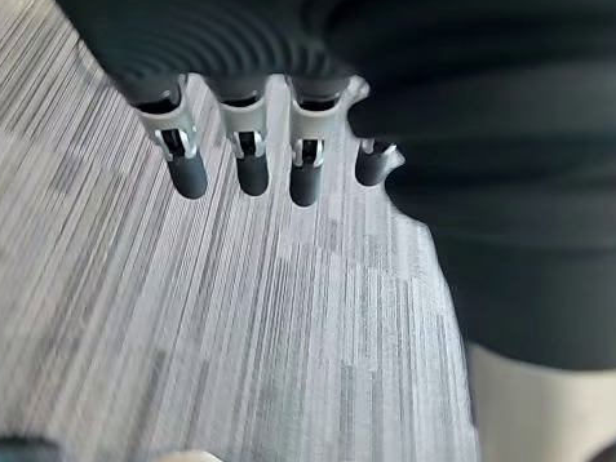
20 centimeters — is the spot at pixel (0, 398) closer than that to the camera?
no
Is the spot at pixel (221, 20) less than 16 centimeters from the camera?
yes
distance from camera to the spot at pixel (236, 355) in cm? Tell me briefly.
Looks like 63.0 centimeters.
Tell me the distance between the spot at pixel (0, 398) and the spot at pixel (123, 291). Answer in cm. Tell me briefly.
About 18.8 centimeters apart.
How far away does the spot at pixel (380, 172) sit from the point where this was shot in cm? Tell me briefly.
Somewhere near 16.7 centimeters.
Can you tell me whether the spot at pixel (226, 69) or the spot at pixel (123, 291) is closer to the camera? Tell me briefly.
The spot at pixel (226, 69), it seems.
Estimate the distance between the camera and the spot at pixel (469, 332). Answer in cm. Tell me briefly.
Looks like 7.6 centimeters.
